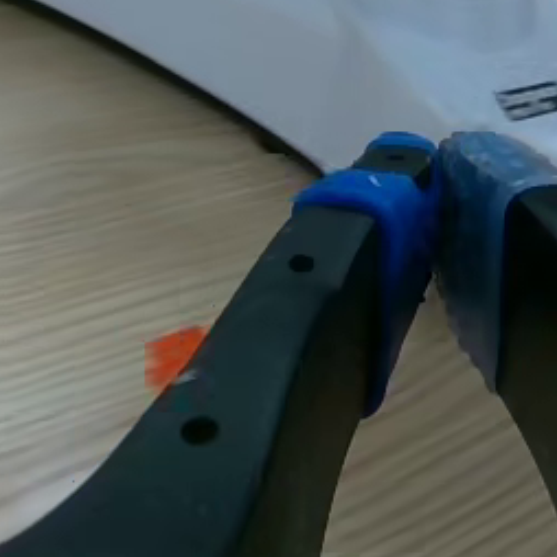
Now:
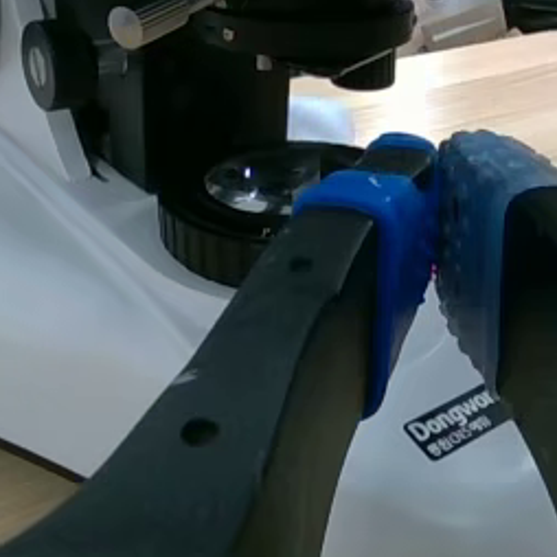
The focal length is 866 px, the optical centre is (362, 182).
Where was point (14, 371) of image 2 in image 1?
[176, 4]
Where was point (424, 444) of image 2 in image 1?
[507, 109]
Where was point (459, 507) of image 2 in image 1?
hidden
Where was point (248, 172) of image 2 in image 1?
out of view
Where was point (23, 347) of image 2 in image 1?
out of view
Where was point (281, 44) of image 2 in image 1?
out of view
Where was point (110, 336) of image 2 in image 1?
out of view
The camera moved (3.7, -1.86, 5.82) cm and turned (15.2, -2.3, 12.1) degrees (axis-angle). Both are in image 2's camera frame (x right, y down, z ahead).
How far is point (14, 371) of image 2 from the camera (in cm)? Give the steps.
Same point in image 1: (176, 4)
Lens distortion: small
Corrected for the turn = (176, 4) rotated by (-15.2, 2.3, -12.1) degrees = (206, 273)
Parallax in x = 206 - 14 = 192 px
Pixels from centre = 206 - 362 = -156 px
Depth = (focal length * move right - pixels from centre * move ahead) / parallax = (866 * 3.7 - (-156) * 5.82) / 192 = (3204.2 - (-907.92)) / 192 = 4112.12 / 192 = 21.4 cm
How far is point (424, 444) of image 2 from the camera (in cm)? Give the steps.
Same point in image 1: (507, 109)
Lens distortion: small
Corrected for the turn = (507, 109) rotated by (-15.2, 2.3, -12.1) degrees = (550, 306)
Parallax in y = 306 - 444 = -138 px
Pixels from centre = 306 - 182 = 124 px
Depth = (focal length * move down - pixels from centre * move ahead) / parallax = (866 * (-1.86) - 124 * 5.82) / (-138) = (-1610.76 - 721.68) / (-138) = -2332.44 / (-138) = 16.9 cm
